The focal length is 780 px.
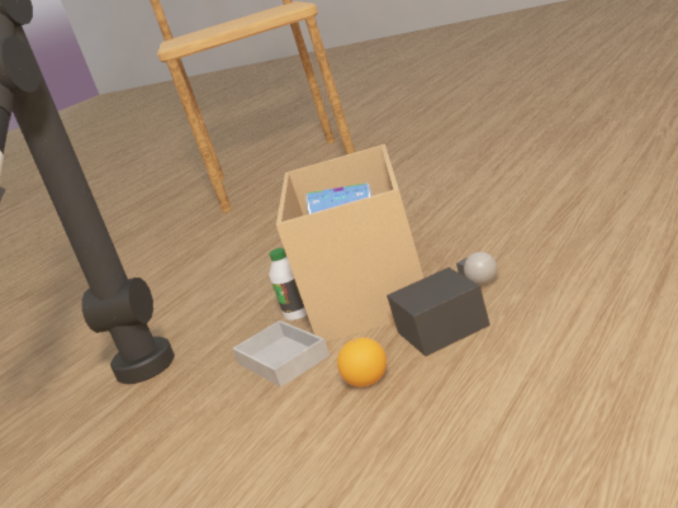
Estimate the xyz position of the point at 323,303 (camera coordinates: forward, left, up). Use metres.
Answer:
(1.282, 0.024, -0.081)

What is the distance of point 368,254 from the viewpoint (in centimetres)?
125.1

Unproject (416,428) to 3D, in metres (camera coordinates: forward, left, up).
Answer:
(1.013, -0.101, -0.227)

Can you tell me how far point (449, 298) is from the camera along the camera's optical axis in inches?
45.60

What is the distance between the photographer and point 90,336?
1643mm

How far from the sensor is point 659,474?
2.656 ft

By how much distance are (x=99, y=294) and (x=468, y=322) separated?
620 mm

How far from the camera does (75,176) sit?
1.280 meters

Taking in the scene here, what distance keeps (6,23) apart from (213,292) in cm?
68.7

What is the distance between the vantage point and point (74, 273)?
2081 millimetres

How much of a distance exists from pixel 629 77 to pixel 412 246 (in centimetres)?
134.5

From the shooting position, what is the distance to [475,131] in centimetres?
220.5

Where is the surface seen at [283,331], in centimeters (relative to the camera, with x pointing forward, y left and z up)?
(136.2, 9.5, -13.3)

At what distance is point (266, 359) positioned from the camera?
130.9 centimetres

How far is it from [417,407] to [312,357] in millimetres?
242

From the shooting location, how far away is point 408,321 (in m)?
1.174
